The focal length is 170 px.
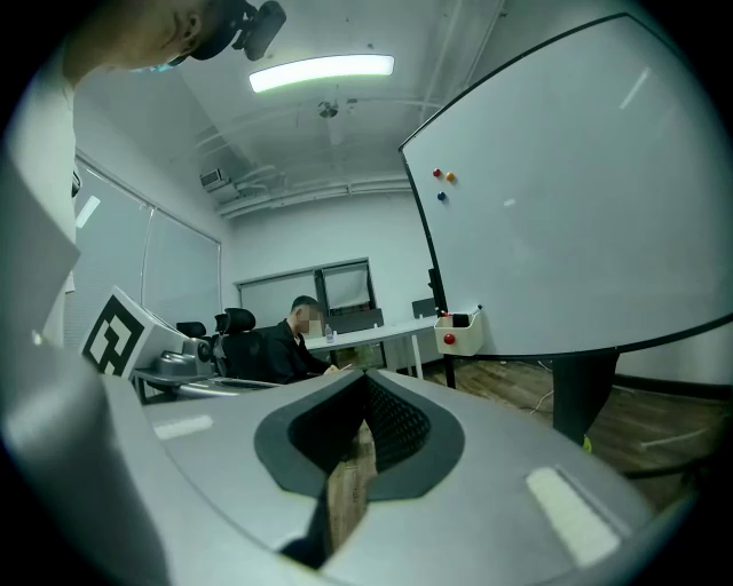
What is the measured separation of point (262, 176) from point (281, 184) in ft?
0.955

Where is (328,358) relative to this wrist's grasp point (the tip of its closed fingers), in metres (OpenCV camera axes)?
(-0.564, 0.991, 2.322)

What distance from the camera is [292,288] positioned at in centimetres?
243.0

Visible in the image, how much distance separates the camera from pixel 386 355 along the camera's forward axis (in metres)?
2.368

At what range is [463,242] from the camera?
493 millimetres

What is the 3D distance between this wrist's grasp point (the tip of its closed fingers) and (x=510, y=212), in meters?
0.536

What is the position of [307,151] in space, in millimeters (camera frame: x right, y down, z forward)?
(-838, -1946, 2009)

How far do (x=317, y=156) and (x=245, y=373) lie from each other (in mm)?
2752

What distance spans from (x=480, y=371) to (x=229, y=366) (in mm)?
2536

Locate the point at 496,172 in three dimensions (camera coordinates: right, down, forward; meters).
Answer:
(0.371, -0.333, 0.369)

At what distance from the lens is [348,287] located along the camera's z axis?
257.1cm

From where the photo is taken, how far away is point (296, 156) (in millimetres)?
2032

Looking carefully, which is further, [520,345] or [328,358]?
[328,358]

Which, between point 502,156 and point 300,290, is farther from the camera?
point 300,290

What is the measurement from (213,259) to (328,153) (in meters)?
2.199

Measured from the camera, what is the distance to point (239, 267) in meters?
2.286

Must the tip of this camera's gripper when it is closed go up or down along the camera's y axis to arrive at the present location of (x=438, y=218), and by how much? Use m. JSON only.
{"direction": "up", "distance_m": 0.300}

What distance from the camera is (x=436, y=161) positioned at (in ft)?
1.694

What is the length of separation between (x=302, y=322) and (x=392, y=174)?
93.24 inches

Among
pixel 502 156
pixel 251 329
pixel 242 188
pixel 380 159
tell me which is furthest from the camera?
pixel 380 159

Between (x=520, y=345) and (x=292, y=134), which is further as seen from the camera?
(x=292, y=134)

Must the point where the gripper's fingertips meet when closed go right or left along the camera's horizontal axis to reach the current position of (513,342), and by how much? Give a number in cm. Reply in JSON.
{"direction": "right", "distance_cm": 41.8}

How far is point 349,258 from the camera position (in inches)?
95.07

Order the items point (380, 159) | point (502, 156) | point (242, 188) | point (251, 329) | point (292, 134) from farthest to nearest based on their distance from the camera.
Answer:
1. point (380, 159)
2. point (242, 188)
3. point (292, 134)
4. point (251, 329)
5. point (502, 156)

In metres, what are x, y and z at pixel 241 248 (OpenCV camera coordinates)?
(-1.951, -0.616, 2.314)

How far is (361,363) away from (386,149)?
331.7 cm

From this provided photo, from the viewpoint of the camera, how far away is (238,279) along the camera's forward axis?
2261mm
